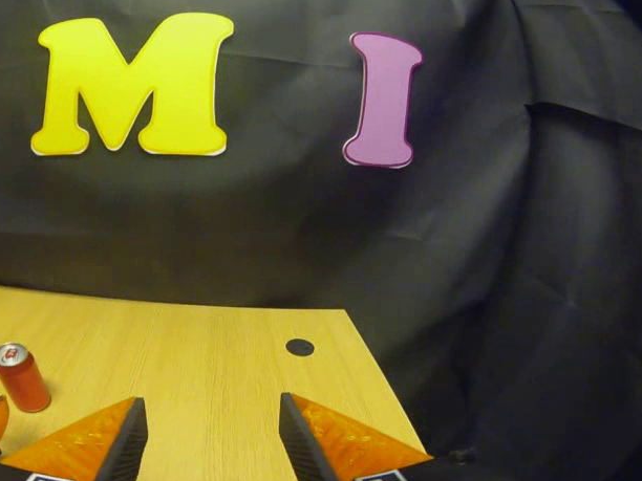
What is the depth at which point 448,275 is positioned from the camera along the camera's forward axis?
810mm

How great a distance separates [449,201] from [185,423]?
0.704 meters

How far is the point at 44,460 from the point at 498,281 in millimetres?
935

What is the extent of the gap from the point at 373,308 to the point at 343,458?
0.726m

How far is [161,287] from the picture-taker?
636 millimetres

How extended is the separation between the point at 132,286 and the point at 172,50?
53.9cm

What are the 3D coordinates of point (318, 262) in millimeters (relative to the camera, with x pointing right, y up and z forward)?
(-5, -52, 708)

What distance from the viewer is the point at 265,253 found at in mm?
661

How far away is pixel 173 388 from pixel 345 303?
17.63 inches

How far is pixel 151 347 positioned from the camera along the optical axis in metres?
0.517

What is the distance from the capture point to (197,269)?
63.6 centimetres

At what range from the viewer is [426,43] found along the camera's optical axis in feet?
1.952

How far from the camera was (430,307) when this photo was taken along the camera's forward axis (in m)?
0.840

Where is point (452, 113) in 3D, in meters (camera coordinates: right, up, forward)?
(0.312, 0.305, 0.657)

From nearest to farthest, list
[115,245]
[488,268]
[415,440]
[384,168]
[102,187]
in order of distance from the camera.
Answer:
[415,440] → [102,187] → [115,245] → [384,168] → [488,268]

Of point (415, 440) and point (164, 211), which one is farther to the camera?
point (164, 211)

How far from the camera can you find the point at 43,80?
0.381m

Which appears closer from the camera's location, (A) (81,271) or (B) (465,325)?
(A) (81,271)

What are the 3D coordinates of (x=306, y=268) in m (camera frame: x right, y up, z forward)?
(-0.029, -0.067, 0.709)

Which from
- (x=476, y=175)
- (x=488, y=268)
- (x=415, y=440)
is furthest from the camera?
(x=488, y=268)

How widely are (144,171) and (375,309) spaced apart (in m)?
0.618

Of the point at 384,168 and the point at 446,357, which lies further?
the point at 446,357

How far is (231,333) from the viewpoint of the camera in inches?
24.47
